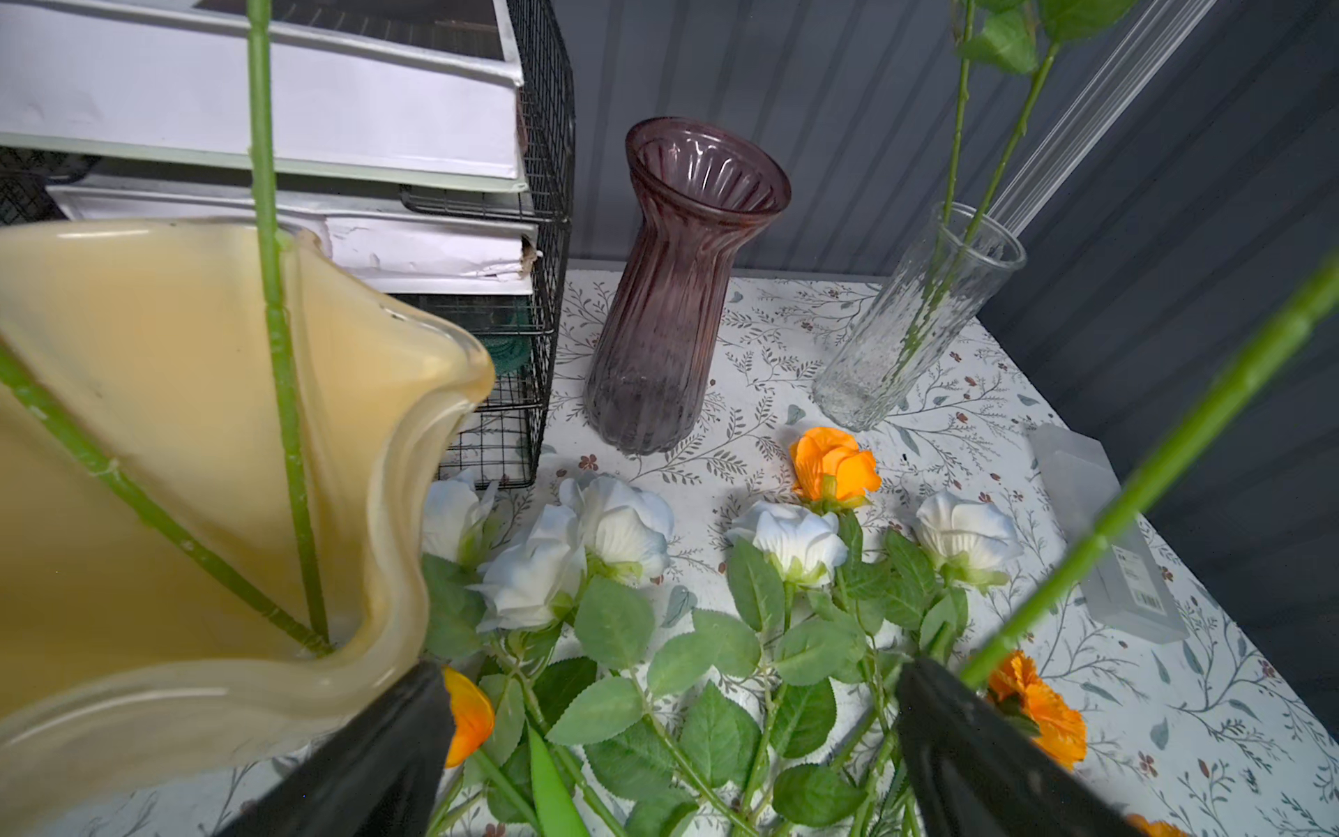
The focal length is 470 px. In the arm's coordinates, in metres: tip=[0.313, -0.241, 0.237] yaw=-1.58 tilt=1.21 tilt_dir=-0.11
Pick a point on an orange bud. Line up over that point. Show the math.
Orange bud: at (471, 710)
Spot straight below the gripper: (576, 791)
Gap right in the picture ~ -0.058 m
Gap up in the picture ~ 0.028 m
Picture right, in the arm's axes = (cos(yaw), sin(yaw)) = (cos(-1.58), sin(-1.58)) = (-0.009, -1.000)
Picture up, in the arm's axes = (-sin(yaw), cos(yaw)) = (1.000, -0.009)
Move = gap right * picture right + gap up * picture up = -0.058 * (-0.009, -1.000) + 0.028 * (1.000, -0.009) = (0.029, 0.058) m
Goal = tip + move = (0.313, -0.241) + (0.029, 0.058) = (0.342, -0.183) m
Distance to move = sqrt(0.029**2 + 0.058**2) = 0.065 m
Lined up before the move (within 0.02 m)? 0.065 >= 0.02, so no
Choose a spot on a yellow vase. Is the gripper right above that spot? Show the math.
Yellow vase: at (150, 681)
Spot straight below the gripper: (576, 791)
Gap right in the picture ~ -0.085 m
Gap up in the picture ~ -0.006 m, after correcting for the viewing angle (in raw pixels, the point is above the landing spot)
Picture right, in the arm's axes = (cos(yaw), sin(yaw)) = (cos(-1.58), sin(-1.58)) = (-0.009, -1.000)
Picture up, in the arm's axes = (-sin(yaw), cos(yaw)) = (1.000, -0.009)
Move = gap right * picture right + gap up * picture up = -0.085 * (-0.009, -1.000) + (-0.006) * (1.000, -0.009) = (-0.005, 0.085) m
Goal = tip + move = (0.313, -0.241) + (-0.005, 0.085) = (0.308, -0.156) m
Distance to move = sqrt((-0.005)**2 + 0.085**2) = 0.085 m
Lined up (within 0.02 m)? 0.085 >= 0.02, so no
